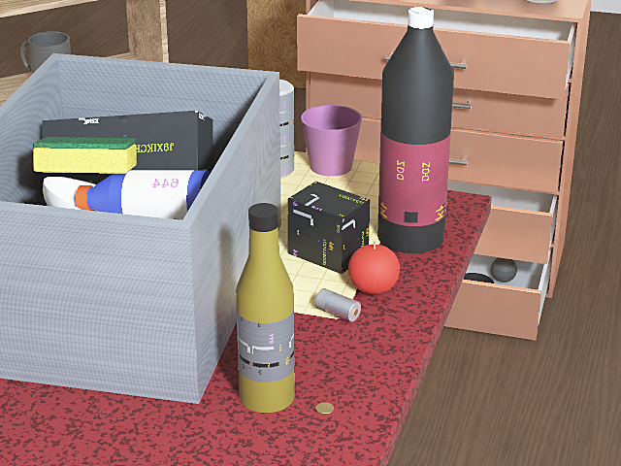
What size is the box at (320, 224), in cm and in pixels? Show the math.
True span ≈ 10.7 cm
Opposite edges: (288, 213), (367, 241)
Span in pixels = √((367 − 288)² + (241 − 213)²) = 84 px
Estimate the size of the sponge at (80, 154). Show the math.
True span ≈ 11.6 cm
Opposite edges: (33, 154), (135, 155)
Span in pixels = √((135 − 33)² + (155 − 154)²) = 102 px
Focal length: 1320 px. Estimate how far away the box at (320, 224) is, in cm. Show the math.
Distance from the camera = focal length × true span / span in pixels = 1320 × 10.7 / 84 = 168.1 cm
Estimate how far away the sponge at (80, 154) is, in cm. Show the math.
Distance from the camera = focal length × true span / span in pixels = 1320 × 11.6 / 102 = 150.1 cm
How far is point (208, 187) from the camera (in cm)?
138.6
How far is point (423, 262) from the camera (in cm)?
168.4
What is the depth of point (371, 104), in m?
2.925
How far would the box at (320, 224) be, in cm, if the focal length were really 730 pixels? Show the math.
Distance from the camera = focal length × true span / span in pixels = 730 × 10.7 / 84 = 93.0 cm
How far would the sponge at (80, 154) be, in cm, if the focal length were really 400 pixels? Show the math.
Distance from the camera = focal length × true span / span in pixels = 400 × 11.6 / 102 = 45.5 cm
